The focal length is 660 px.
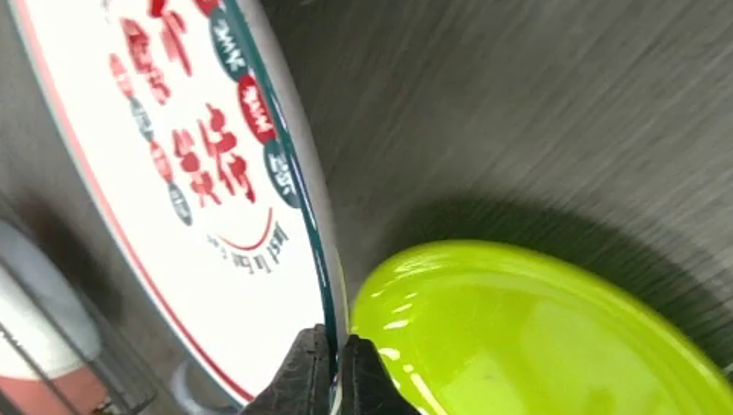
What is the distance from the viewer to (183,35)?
0.517 feet

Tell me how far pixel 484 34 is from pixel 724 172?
0.225 ft

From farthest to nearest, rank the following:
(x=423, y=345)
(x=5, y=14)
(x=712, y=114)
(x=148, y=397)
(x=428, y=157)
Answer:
(x=148, y=397), (x=5, y=14), (x=423, y=345), (x=428, y=157), (x=712, y=114)

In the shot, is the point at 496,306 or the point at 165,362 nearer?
the point at 496,306

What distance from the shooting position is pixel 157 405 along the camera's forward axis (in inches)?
20.77

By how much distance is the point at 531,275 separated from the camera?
0.617ft

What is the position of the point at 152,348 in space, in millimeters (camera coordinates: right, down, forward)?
(-155, 103, 464)

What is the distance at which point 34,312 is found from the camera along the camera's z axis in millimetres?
398

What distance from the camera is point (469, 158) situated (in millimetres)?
202

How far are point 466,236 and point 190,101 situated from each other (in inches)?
3.93

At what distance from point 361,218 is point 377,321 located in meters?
0.039

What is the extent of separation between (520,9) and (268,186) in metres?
0.076

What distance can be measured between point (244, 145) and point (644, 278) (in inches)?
4.58

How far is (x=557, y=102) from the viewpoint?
0.176 m

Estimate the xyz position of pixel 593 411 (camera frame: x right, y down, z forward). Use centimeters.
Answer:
(7.6, 6.8, 21.5)

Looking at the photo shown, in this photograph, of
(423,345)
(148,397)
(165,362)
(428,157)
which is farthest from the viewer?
(148,397)

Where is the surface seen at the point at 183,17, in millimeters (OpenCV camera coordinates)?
(-42, -43, 154)

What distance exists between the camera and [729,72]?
14.7 cm

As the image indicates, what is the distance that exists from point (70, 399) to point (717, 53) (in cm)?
48.8

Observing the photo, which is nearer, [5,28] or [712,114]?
[712,114]

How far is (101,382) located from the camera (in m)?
0.505

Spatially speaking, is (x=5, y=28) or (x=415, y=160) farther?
(x=5, y=28)

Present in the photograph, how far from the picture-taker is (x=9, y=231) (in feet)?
1.368
